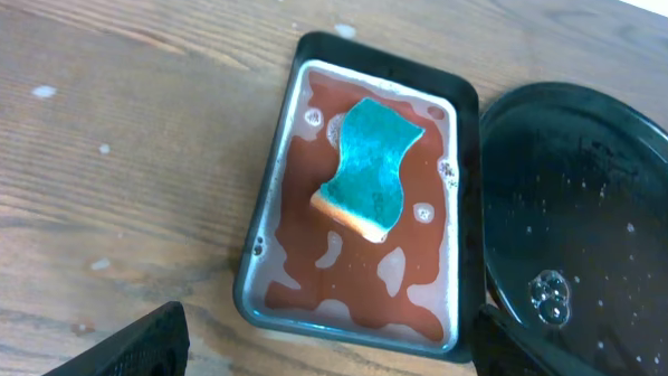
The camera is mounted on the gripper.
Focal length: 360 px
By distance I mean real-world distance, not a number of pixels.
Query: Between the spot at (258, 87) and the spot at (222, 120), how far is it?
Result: 51 millimetres.
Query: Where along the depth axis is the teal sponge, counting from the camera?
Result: 306 millimetres.
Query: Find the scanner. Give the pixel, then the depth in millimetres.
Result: I don't see any scanner in this image.
